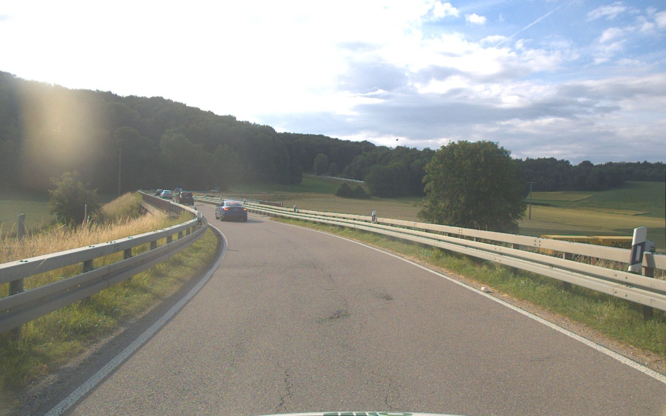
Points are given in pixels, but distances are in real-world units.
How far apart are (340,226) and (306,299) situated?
63.2 feet

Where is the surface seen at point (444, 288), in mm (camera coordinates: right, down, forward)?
(1911, 1435, 10074)

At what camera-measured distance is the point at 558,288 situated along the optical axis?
8842 mm

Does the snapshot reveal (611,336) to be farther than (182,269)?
No

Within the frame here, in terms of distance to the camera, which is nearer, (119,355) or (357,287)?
(119,355)

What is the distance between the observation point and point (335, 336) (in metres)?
6.58

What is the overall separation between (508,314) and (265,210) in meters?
39.0

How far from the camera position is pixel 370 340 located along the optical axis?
20.9 ft

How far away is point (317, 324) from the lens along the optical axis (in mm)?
7318

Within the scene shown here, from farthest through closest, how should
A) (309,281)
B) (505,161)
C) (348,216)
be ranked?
(505,161)
(348,216)
(309,281)

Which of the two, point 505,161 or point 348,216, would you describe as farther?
point 505,161

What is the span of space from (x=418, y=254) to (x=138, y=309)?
9.02m

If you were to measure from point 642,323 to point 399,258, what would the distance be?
939 cm

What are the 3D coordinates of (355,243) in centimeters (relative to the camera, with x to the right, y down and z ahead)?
(64, 142, 2149)

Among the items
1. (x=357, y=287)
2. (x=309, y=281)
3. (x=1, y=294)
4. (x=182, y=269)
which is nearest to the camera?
(x=1, y=294)

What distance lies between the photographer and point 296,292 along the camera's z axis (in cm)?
991

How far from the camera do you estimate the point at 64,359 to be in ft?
18.7

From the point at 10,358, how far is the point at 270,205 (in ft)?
143

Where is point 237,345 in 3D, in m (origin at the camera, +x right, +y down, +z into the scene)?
(-1.14, 1.52, 6.33)

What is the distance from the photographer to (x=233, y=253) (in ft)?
59.2

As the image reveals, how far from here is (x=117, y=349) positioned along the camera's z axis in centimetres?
626

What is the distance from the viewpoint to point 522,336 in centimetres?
644

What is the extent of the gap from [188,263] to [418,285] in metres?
6.39
